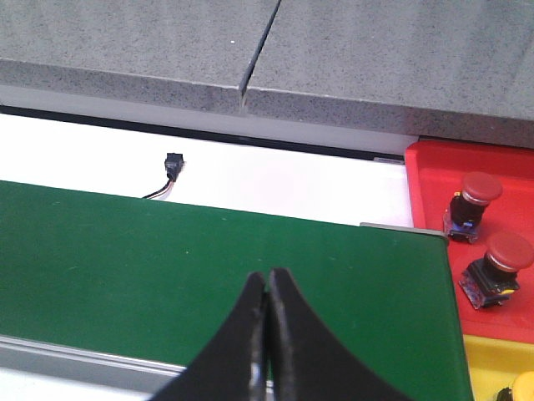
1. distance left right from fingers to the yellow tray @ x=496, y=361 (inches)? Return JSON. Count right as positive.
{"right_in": 7.6}
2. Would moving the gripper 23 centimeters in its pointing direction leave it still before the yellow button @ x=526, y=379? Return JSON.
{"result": false}
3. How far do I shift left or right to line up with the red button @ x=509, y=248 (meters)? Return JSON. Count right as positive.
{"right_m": 0.204}
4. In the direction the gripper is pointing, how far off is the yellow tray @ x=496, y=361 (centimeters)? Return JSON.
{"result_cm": 18.3}
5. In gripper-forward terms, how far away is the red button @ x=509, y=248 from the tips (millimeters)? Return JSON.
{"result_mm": 218}
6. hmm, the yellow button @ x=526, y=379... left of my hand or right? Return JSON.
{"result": "right"}
